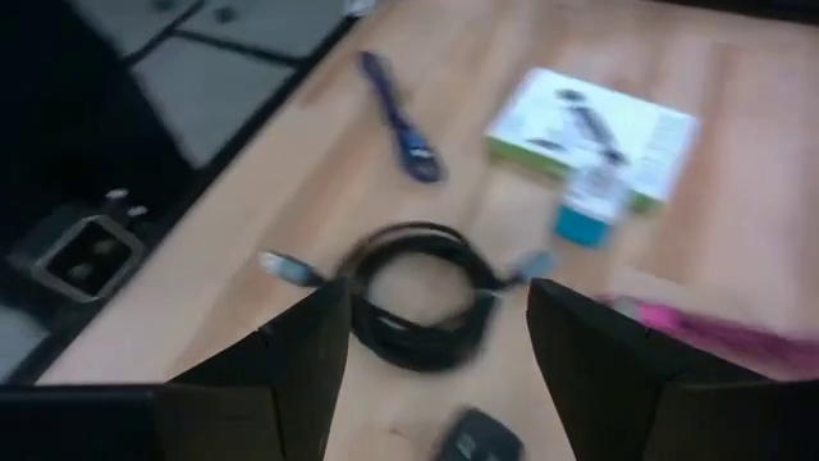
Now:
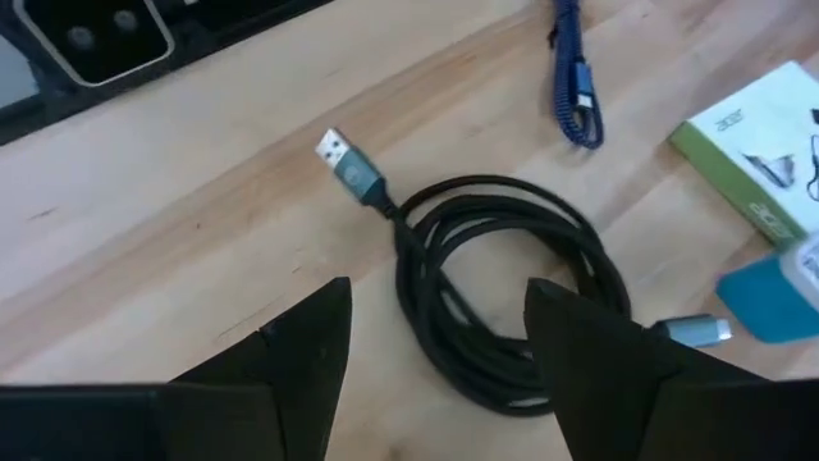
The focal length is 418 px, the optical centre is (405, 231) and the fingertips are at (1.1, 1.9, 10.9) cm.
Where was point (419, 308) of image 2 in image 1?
[364, 331]
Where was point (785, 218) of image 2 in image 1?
[563, 166]
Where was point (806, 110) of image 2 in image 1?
[552, 93]
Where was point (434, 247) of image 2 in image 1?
[363, 290]
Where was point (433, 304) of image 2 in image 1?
[373, 325]
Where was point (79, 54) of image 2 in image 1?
[82, 281]
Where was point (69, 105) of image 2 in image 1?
[83, 319]
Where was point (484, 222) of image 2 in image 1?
[390, 258]
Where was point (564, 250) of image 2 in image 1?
[447, 256]
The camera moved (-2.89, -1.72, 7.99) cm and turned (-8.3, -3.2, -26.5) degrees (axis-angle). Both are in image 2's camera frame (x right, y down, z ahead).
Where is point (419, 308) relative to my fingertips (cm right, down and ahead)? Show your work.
Match in image 1: (364, 331)
Lens distortion: small
Without the rotation = (364, 331) rotated by (8.3, 3.2, 26.5) degrees = (362, 248)
Shift in y = 248 - 308 = -60 px
Pixels from centre = 248 - 231 = 17 px
Depth = (focal length * move down - pixels from centre * move ahead) / shift = (418 * (-1.72) - 17 * 7.99) / (-60) = (-718.96 - 135.83) / (-60) = -854.79 / (-60) = 14.2 cm
Right of the camera = (x - centre x) * depth / focal length = (419 - 405) * 14.2 / 418 = 0.5 cm
Down from the camera = (y - centre y) * depth / focal length = (308 - 231) * 14.2 / 418 = 2.6 cm
Offset = (right, down, depth) - fingertips = (0.5, 2.6, 14.2) - (1.1, 1.9, 10.9) = (-0.6, 0.7, 3.3) cm
Would the fingertips close on that exact spot? no
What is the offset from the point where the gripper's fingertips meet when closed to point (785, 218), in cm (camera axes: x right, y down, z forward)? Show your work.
Match in image 1: (563, 166)
Lens distortion: small
Without the rotation = (563, 166) rotated by (8.3, 3.2, 26.5) degrees = (620, 190)
Shift in x = 620 - 785 = -165 px
Pixels from centre = 620 - 405 = 215 px
Depth = (focal length * move right - pixels from centre * move ahead) / shift = (418 * (-2.89) - 215 * 7.99) / (-165) = (-1208.02 - 1717.85) / (-165) = -2925.87 / (-165) = 17.7 cm
Right of the camera ~ 16.3 cm
Down from the camera ~ -0.6 cm
Offset = (right, down, depth) - fingertips = (16.3, -0.6, 17.7) - (1.1, 1.9, 10.9) = (15.2, -2.5, 6.8) cm
Would the fingertips close on that exact spot? no
